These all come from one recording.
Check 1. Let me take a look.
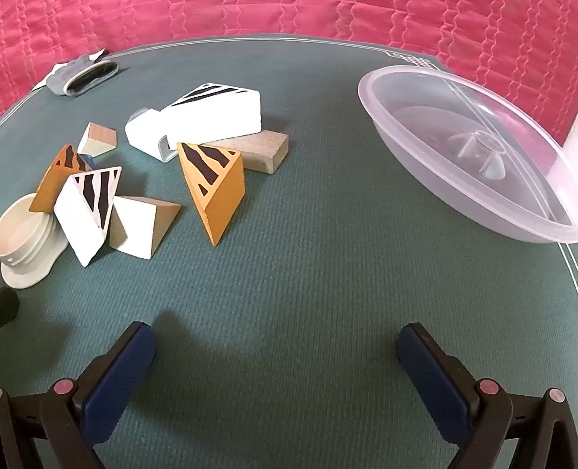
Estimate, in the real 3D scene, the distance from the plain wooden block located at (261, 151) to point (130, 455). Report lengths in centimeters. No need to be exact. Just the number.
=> 17
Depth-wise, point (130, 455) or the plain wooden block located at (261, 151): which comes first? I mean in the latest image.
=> point (130, 455)
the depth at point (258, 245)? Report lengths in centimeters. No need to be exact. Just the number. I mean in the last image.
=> 14
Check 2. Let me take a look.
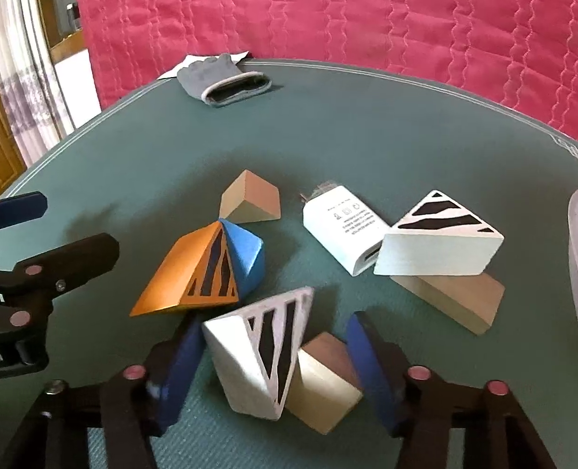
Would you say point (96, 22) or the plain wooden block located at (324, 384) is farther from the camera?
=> point (96, 22)
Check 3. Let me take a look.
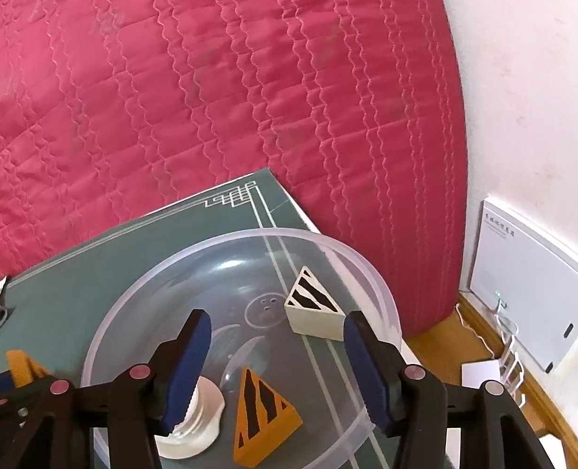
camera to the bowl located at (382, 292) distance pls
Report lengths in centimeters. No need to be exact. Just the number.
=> 17
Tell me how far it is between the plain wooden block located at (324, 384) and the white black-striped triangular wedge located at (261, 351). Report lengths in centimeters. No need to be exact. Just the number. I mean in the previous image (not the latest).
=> 3
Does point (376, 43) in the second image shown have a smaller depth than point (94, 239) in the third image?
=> Yes
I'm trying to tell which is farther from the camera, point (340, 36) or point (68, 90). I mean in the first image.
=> point (340, 36)
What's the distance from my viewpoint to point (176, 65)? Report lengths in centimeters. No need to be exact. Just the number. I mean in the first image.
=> 31
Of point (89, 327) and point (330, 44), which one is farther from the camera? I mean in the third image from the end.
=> point (330, 44)
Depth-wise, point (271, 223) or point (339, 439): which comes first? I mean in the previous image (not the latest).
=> point (339, 439)
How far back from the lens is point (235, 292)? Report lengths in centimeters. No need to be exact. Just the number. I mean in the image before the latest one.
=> 12
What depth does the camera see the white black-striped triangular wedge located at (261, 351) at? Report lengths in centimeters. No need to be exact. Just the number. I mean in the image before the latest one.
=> 9
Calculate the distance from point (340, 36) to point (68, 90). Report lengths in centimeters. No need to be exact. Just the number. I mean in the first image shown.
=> 44
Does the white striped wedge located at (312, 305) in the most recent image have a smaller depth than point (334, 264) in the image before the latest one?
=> No
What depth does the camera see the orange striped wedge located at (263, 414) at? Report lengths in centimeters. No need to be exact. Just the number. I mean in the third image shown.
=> 12
